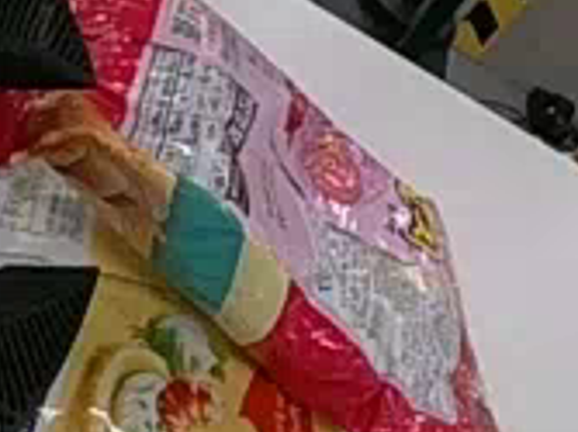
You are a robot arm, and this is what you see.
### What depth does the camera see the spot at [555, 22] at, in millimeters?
Its depth is about 2124mm.

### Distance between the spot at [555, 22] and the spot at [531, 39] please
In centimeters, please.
Roughly 8.6cm.

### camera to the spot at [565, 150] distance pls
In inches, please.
85.5in, roughly.

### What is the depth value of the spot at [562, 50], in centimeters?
It's 217.1cm away.

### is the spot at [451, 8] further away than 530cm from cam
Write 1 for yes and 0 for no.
0

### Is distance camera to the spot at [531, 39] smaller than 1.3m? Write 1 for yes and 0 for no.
0

